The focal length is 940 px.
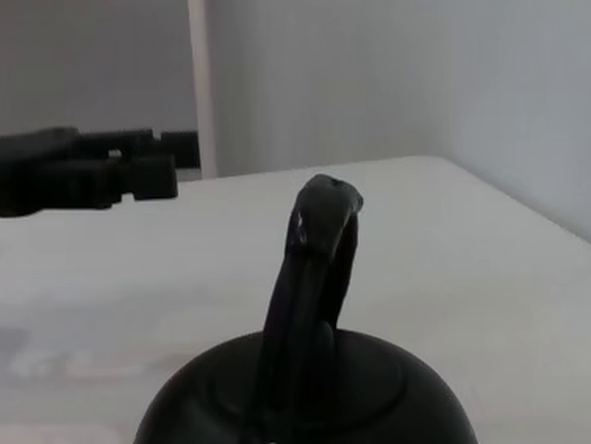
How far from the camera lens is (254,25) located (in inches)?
45.68

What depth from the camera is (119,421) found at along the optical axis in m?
0.466

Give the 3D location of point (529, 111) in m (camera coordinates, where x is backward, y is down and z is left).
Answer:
(-0.671, -0.078, -0.166)

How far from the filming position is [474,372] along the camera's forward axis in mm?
492

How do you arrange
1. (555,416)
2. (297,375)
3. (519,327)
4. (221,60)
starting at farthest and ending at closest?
1. (221,60)
2. (519,327)
3. (555,416)
4. (297,375)

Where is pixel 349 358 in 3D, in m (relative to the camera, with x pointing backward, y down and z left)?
(-0.337, 0.049, -0.019)

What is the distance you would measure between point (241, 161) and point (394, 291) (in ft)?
2.467

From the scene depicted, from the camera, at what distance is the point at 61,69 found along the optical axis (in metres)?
1.432

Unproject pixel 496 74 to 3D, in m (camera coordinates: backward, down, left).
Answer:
(-0.699, -0.109, -0.149)

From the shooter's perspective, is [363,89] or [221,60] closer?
[363,89]

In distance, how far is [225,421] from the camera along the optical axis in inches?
12.52

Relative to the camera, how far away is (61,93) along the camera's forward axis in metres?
1.444

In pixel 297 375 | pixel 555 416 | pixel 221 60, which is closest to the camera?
pixel 297 375

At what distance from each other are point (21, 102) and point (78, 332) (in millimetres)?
981

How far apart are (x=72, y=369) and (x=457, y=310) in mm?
222

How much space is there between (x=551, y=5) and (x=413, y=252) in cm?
18.7

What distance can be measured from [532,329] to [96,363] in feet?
0.801

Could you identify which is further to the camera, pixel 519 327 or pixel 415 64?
pixel 415 64

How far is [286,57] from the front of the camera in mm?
1078

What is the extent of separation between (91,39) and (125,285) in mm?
880

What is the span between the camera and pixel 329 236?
0.976 ft

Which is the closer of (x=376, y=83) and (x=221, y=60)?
(x=376, y=83)

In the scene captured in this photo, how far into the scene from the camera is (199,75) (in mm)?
1384
